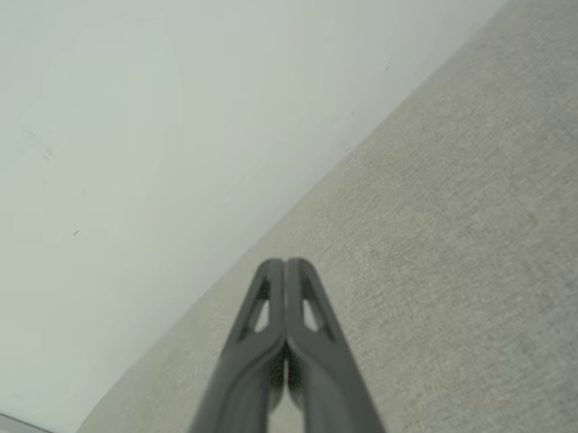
Q1. closer one? pixel (332, 206) / pixel (404, 294)
A) pixel (404, 294)
B) pixel (332, 206)
A1. A)

Q2. I want to know how far pixel (400, 124) is from the camera.
A) 384 millimetres
B) 732 millimetres
C) 1396 millimetres
A2. A)

Q3. What's the camera's distance to pixel (418, 283)?
A) 94 millimetres
B) 152 millimetres
C) 397 millimetres
D) 245 millimetres
A3. D)

Q4. I'd like the distance from the camera to pixel (415, 330).
A) 125 millimetres
B) 69 millimetres
C) 227 millimetres
A4. C)

Q5. How far is pixel (82, 86) from me, looking through this camera?
A) 581 millimetres
B) 56 millimetres
C) 266 millimetres
D) 122 millimetres
A5. A)

